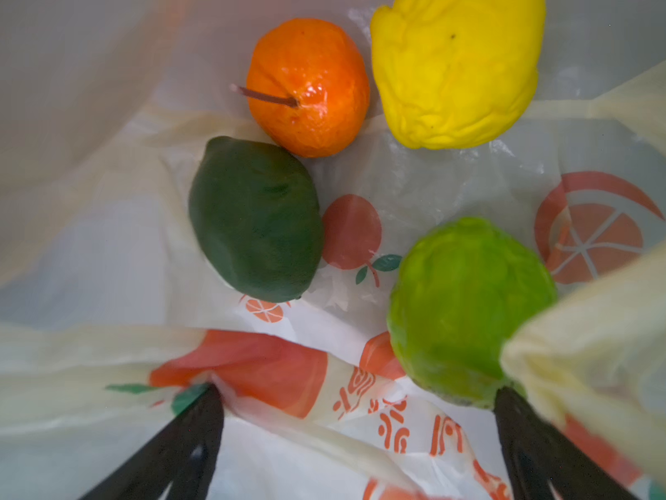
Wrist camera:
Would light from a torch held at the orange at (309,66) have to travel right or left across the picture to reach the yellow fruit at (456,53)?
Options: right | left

right

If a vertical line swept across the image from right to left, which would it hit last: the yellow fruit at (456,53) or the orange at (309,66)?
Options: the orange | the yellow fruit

the orange

